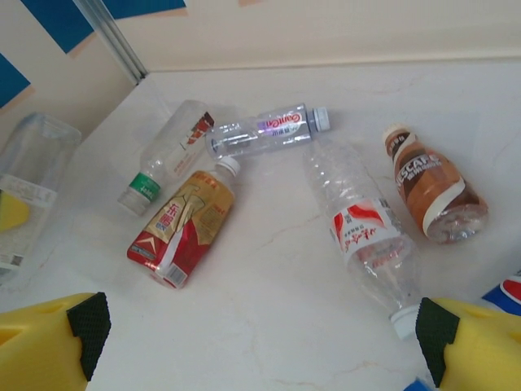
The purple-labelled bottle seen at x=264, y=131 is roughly 2 inches across.
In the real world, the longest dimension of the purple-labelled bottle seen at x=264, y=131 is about 7 inches.
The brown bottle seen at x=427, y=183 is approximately 2 inches in width.
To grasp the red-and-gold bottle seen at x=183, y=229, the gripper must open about 3 inches.
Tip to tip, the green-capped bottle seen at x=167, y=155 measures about 8 inches.
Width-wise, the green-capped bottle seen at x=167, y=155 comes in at 3 inches.
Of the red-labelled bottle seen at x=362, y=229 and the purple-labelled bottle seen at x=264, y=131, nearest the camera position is the red-labelled bottle.
